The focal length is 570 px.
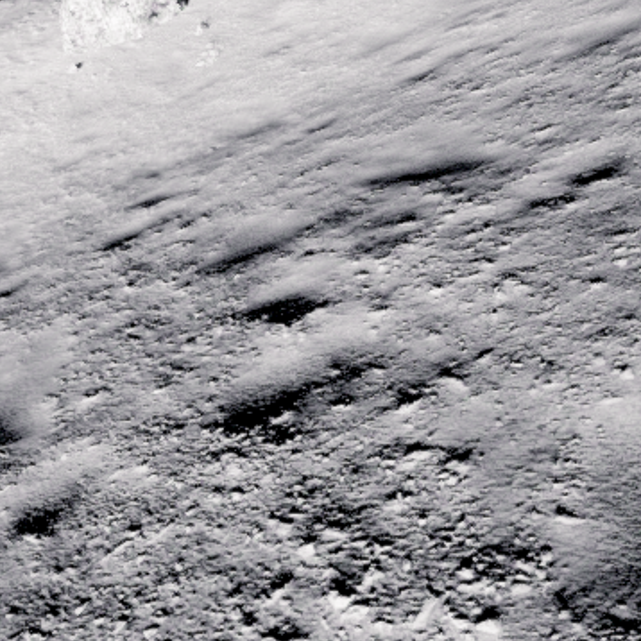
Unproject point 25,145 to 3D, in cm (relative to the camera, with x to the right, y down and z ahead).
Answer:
(-548, -313, 1132)

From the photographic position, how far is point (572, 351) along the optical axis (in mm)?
2699

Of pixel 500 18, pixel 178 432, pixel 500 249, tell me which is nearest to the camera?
pixel 178 432

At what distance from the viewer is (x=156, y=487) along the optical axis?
9.68 ft

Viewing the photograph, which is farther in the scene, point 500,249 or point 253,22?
point 253,22

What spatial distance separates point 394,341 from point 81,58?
41.6 feet

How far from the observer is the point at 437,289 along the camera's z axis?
11.9ft

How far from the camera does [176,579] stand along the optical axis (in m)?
2.37

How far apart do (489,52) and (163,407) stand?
5.98m

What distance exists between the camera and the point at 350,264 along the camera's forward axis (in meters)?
4.29

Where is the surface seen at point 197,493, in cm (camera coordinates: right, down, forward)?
(-62, 89, 281)

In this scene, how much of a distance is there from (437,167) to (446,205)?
2.53 ft

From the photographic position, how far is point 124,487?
3031mm

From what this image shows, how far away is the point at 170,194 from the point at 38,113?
20.9 ft

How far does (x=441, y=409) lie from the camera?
2691 millimetres

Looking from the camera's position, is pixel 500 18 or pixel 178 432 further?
pixel 500 18

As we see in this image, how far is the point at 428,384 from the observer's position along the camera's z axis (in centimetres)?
289

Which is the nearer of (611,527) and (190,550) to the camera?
(611,527)

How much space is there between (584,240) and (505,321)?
830mm

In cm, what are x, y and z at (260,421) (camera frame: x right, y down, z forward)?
(-33, 58, 314)

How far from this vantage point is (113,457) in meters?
3.29

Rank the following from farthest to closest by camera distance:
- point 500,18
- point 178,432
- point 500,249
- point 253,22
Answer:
point 253,22
point 500,18
point 500,249
point 178,432

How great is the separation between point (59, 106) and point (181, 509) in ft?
37.4
